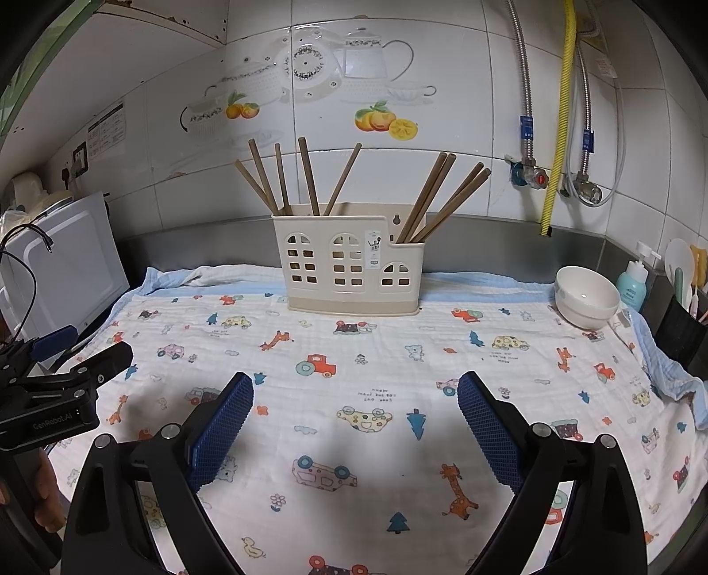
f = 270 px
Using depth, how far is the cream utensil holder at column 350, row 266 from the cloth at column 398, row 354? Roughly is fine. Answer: ~124 mm.
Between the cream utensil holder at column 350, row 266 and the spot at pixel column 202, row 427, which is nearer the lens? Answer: The spot at pixel column 202, row 427.
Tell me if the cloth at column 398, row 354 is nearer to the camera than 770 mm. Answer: Yes.
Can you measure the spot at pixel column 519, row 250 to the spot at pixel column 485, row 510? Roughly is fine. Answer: ~430 mm.
